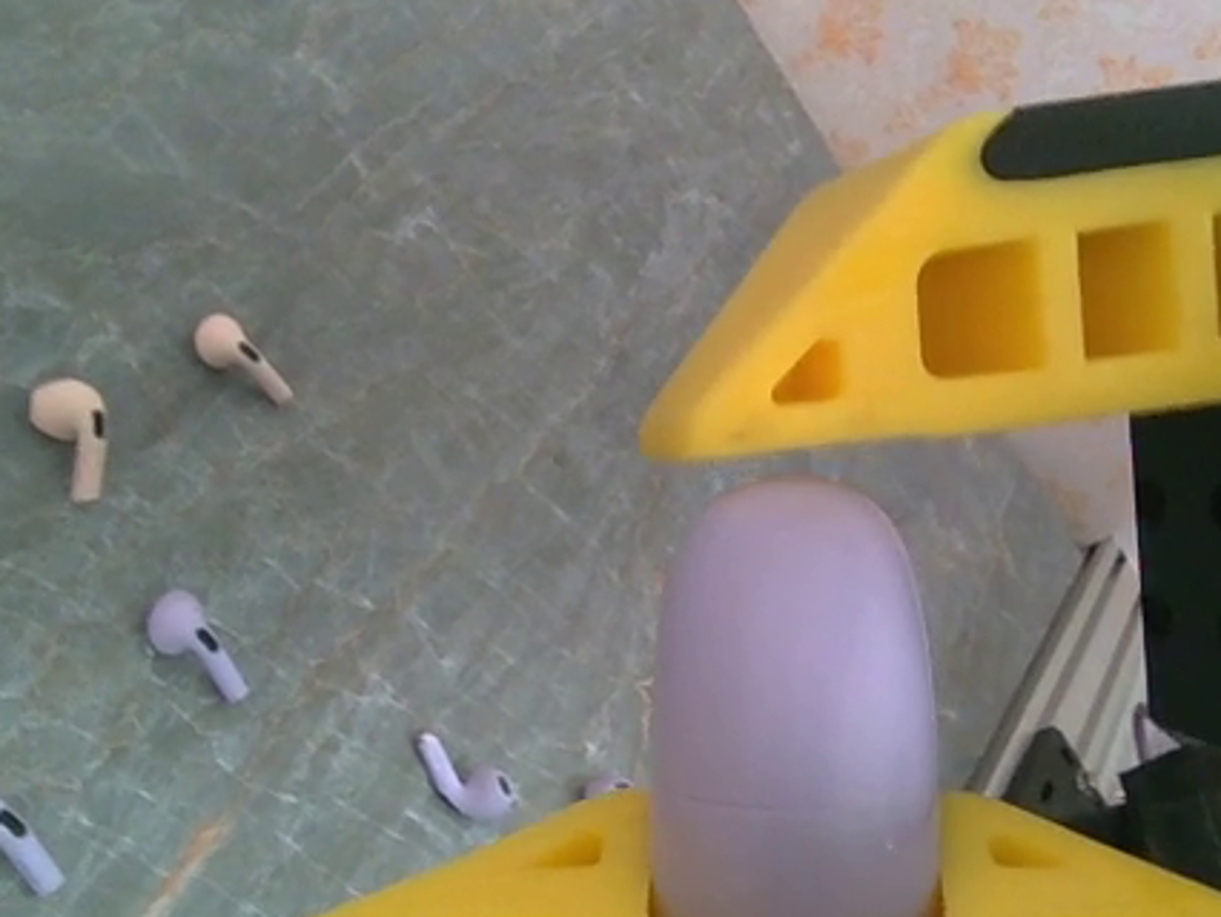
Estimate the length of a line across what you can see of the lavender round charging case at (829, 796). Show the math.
Physical size ≈ 1.9 cm
Edge pixels: (649, 796), (938, 796)
Size in pixels = 938 - 649 = 289 px
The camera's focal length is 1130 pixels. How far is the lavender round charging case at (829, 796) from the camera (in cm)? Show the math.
Depth = focal length × physical size / size in pixels = 1130 × 1.9 / 289 = 7.4 cm
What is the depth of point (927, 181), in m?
0.09
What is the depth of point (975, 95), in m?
0.72
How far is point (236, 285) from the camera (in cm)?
35.5
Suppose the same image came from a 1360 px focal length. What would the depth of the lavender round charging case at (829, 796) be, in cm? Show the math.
Depth = focal length × physical size / size in pixels = 1360 × 1.9 / 289 = 8.9 cm
